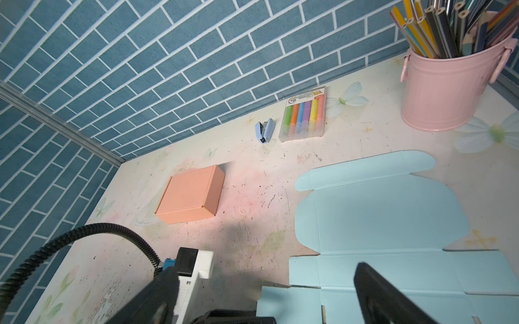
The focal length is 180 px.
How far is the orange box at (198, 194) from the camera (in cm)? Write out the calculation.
True size ≈ 16.0 cm
Edges: (159, 203), (221, 189)
Apparent size = √((221 - 159)² + (203 - 189)²) = 64 px
Depth = focal length · true size / apparent size = 180 · 16.0 / 64 = 45.0 cm
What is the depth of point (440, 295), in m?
0.200
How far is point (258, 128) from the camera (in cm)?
47.2
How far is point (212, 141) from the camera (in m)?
0.584
